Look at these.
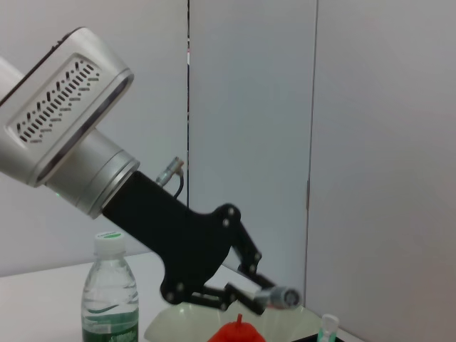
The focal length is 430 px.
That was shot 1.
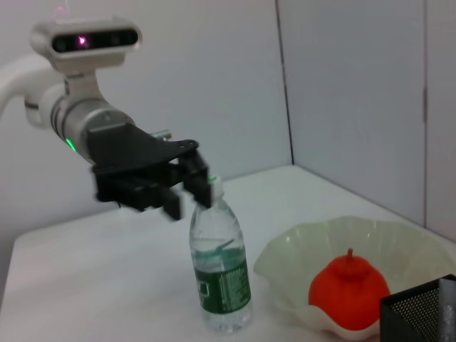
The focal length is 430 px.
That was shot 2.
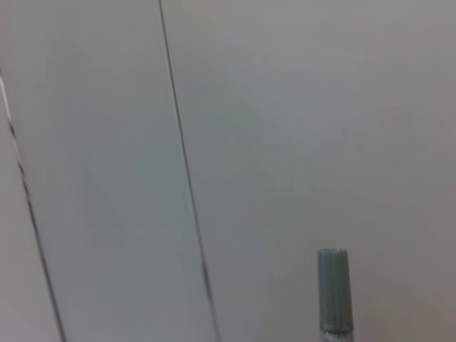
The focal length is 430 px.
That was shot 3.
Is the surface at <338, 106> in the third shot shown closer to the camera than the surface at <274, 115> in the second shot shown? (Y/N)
Y
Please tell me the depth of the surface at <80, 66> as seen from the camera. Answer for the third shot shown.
around 59.8 centimetres
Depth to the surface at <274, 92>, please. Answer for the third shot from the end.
around 73.3 centimetres
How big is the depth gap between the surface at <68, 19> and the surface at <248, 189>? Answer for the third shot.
around 12.7 centimetres
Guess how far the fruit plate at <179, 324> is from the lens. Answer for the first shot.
around 56.9 centimetres
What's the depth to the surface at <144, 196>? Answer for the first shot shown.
around 32.8 centimetres
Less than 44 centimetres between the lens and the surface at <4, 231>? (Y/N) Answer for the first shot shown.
N
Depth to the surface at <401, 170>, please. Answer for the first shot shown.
around 54.0 centimetres
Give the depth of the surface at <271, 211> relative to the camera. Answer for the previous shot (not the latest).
around 77.4 centimetres
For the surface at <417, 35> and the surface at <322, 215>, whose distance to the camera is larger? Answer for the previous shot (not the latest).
the surface at <322, 215>
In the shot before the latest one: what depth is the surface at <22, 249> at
around 76.3 centimetres
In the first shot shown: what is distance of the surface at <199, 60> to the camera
around 93.4 centimetres
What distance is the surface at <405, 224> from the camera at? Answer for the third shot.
around 37.1 centimetres
